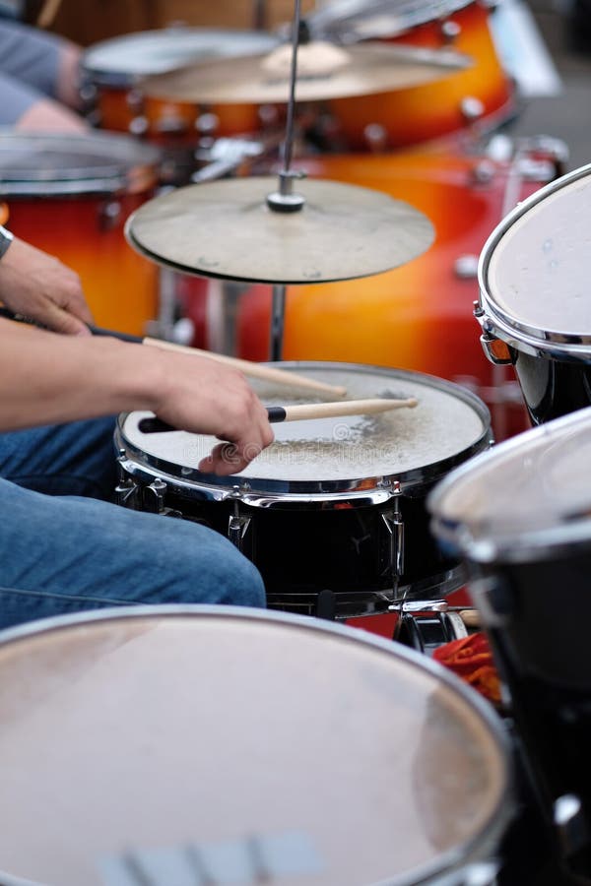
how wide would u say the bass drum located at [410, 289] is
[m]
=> approximately 0.51 m
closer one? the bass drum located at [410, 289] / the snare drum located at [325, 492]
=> the snare drum
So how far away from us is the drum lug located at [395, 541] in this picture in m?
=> approximately 1.77 m
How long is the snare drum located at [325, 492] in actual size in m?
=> approximately 0.37 m
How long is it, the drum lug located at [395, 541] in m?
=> approximately 0.07 m
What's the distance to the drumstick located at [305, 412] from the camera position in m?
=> approximately 1.79 m
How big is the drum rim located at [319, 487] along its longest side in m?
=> approximately 0.36 m
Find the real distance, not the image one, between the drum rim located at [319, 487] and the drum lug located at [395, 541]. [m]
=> approximately 0.10 m
